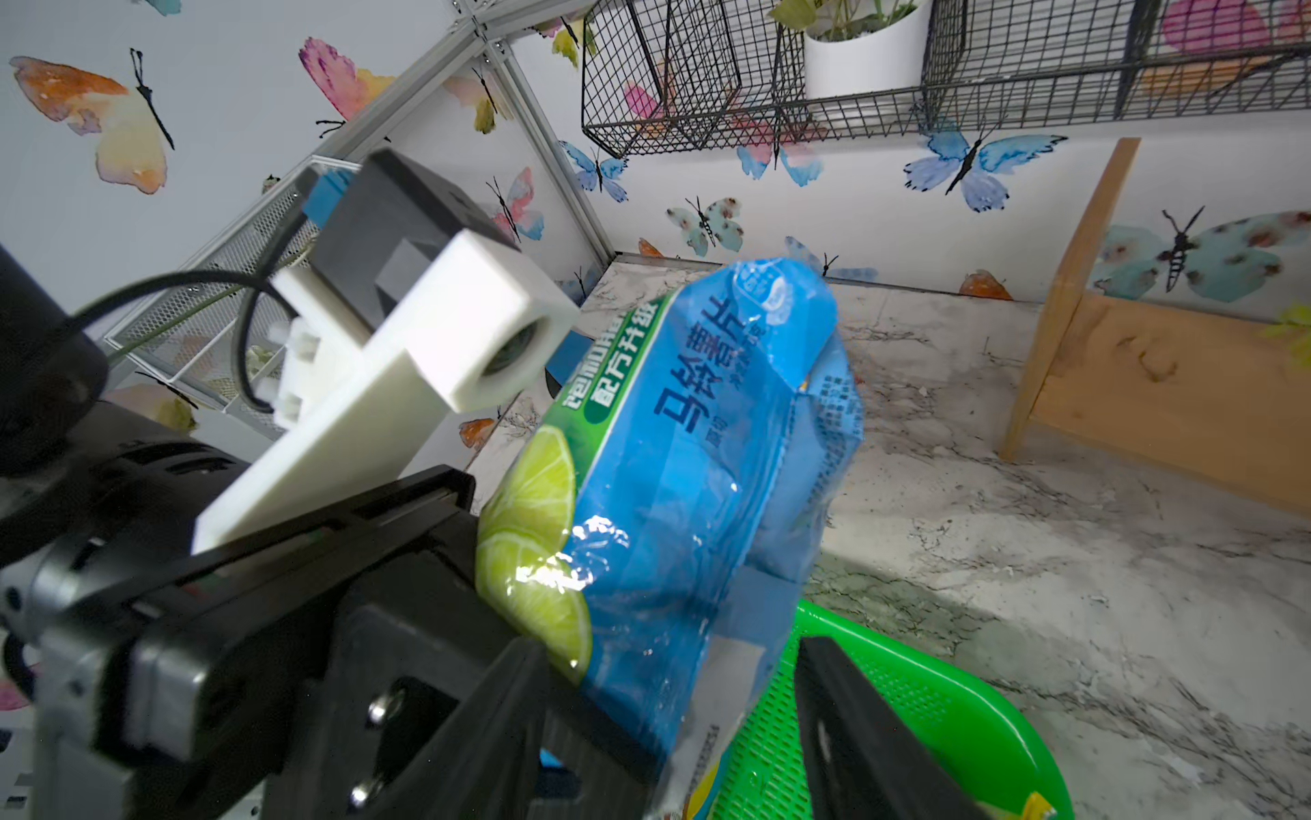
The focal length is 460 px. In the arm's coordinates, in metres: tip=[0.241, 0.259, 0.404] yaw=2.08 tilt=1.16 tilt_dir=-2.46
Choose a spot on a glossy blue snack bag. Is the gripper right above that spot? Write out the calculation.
Glossy blue snack bag: pixel (657, 508)
Going straight down, the gripper lands at: (661, 669)
Offset right in the picture ≈ 0.003 m
Offset up in the picture ≈ 0.028 m
Picture right, in the arm's axes = (cos(yaw), sin(yaw)) = (cos(2.08), sin(2.08)) = (-0.487, 0.873)
Picture up, in the arm's axes = (-sin(yaw), cos(yaw)) = (-0.873, -0.487)
Move = offset right * picture right + offset up * picture up = 0.003 * (-0.487, 0.873) + 0.028 * (-0.873, -0.487) = (-0.026, -0.011) m
Target = tip + move = (0.241, 0.259) + (-0.026, -0.011) = (0.215, 0.248) m
Length of the move = sqrt((-0.026)^2 + (-0.011)^2) = 0.028 m
Lined up (within 0.02 m)? 0.028 >= 0.02, so no
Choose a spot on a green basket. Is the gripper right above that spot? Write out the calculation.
Green basket: pixel (976, 732)
Going straight down, the gripper lands at: (661, 669)
Offset right in the picture ≈ 0.106 m
Offset up in the picture ≈ 0.013 m (as if seen from straight overhead; perspective puts the point's pixel below the landing spot)
Picture right, in the arm's axes = (cos(yaw), sin(yaw)) = (cos(2.08), sin(2.08)) = (-0.487, 0.873)
Picture up, in the arm's axes = (-sin(yaw), cos(yaw)) = (-0.873, -0.487)
Move = offset right * picture right + offset up * picture up = 0.106 * (-0.487, 0.873) + 0.013 * (-0.873, -0.487) = (-0.063, 0.086) m
Target = tip + move = (0.241, 0.259) + (-0.063, 0.086) = (0.178, 0.345) m
Length of the move = sqrt((-0.063)^2 + 0.086^2) = 0.107 m
Lined up (within 0.02 m)? 0.107 >= 0.02, so no
